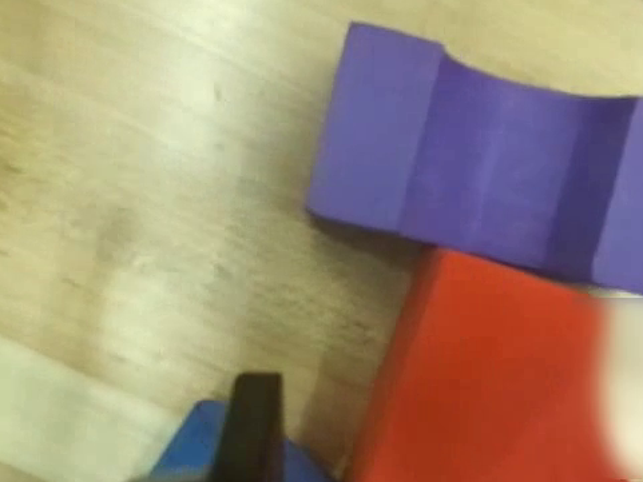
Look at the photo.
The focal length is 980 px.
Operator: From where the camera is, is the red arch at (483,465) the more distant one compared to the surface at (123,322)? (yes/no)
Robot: no
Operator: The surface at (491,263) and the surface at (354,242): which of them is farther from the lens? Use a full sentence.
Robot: For the surface at (491,263) versus the surface at (354,242), the deeper object is the surface at (354,242).
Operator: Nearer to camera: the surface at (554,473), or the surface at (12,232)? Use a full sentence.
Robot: Looking at the surface at (554,473) and the surface at (12,232), what sits nearer the lens is the surface at (554,473).
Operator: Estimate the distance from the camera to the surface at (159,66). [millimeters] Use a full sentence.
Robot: The distance from the camera to the surface at (159,66) is 224 millimeters.
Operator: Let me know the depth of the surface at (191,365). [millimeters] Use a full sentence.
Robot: The distance between the lens and the surface at (191,365) is 226 millimeters.
